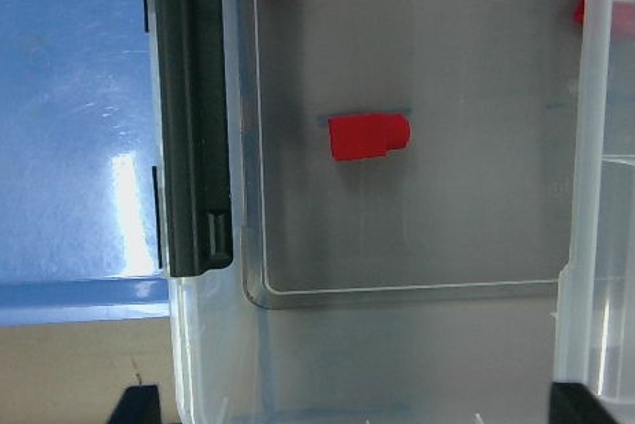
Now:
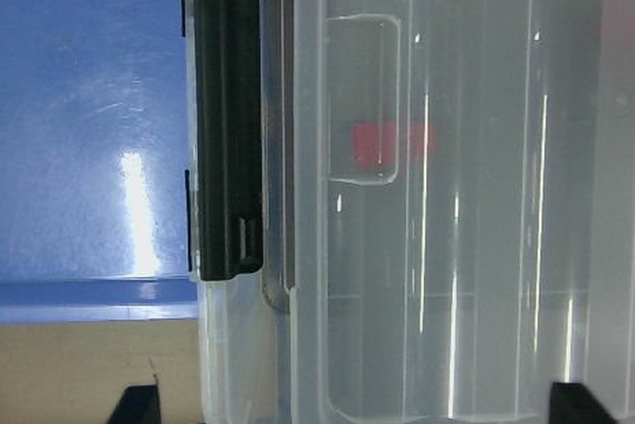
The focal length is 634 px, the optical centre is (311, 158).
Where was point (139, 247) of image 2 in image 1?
[119, 247]
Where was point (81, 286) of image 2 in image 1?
[61, 287]
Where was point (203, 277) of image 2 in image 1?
[172, 274]
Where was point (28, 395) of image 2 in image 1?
[11, 398]
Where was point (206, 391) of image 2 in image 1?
[179, 389]
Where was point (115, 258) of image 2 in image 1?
[95, 258]
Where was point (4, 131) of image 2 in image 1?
out of view
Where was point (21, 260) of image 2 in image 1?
[0, 262]
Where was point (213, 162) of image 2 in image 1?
[179, 158]
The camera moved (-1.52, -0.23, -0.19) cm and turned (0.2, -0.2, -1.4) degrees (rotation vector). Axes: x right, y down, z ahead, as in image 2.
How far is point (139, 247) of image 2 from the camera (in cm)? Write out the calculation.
Same point in image 1: (119, 247)
Lens distortion: small
Corrected for the turn = (119, 247) rotated by (-0.2, 0.2, 1.4) degrees = (119, 244)
Shift in x = 119 - 139 = -20 px
Pixels from centre = 119 - 311 = -192 px
Depth = (focal length * move right - pixels from centre * move ahead) / shift = (634 * (-1.52) - (-192) * (-0.19)) / (-20) = (-963.68 - 36.48) / (-20) = -1000.16 / (-20) = 50.0 cm
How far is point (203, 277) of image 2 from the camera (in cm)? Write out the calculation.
Same point in image 1: (172, 274)
Lens distortion: small
Corrected for the turn = (172, 274) rotated by (-0.2, 0.2, 1.4) degrees = (171, 273)
Shift in x = 171 - 203 = -32 px
Pixels from centre = 171 - 311 = -140 px
Depth = (focal length * move right - pixels from centre * move ahead) / shift = (634 * (-1.52) - (-140) * (-0.19)) / (-32) = (-963.68 - 26.6) / (-32) = -990.28 / (-32) = 30.9 cm
